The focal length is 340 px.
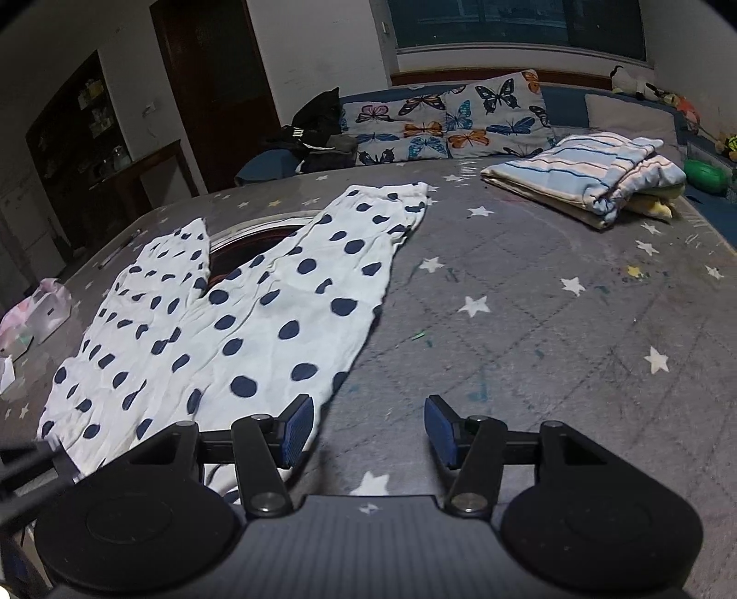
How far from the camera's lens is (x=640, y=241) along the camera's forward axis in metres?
0.274

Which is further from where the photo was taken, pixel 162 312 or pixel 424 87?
pixel 424 87

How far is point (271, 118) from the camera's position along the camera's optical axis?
2037 millimetres

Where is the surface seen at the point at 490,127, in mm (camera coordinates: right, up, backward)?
(638, 994, -1499)

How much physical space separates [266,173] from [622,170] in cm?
146.5

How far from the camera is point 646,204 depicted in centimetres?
29.5

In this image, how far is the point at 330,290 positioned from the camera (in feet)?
0.974

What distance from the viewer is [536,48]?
1.592 metres

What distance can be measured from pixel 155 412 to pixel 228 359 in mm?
75

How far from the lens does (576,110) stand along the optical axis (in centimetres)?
136.4

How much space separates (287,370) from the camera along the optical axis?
0.233 metres

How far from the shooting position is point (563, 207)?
12.95 inches

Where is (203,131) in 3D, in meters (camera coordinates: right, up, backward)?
(-1.315, 1.522, -2.244)

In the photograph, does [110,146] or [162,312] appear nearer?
[162,312]

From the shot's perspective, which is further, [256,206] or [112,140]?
[112,140]

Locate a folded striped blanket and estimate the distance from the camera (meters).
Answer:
[593,175], 0.296 meters

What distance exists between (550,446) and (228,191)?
75.4cm

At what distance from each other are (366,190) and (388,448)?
0.359 m

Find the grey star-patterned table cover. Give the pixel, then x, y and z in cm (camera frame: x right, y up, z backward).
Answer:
[529,300], at (12.5, 1.5, -24.4)
